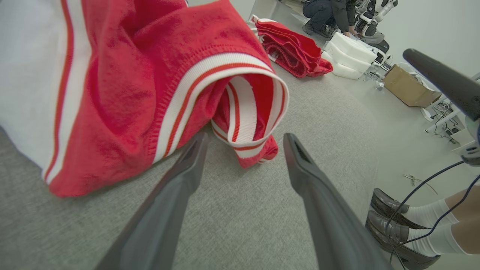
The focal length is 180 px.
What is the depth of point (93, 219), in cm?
9.9
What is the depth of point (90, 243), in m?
0.09
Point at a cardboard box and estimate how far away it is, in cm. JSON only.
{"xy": [406, 84], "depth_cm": 194.3}
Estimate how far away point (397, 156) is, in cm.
109.6
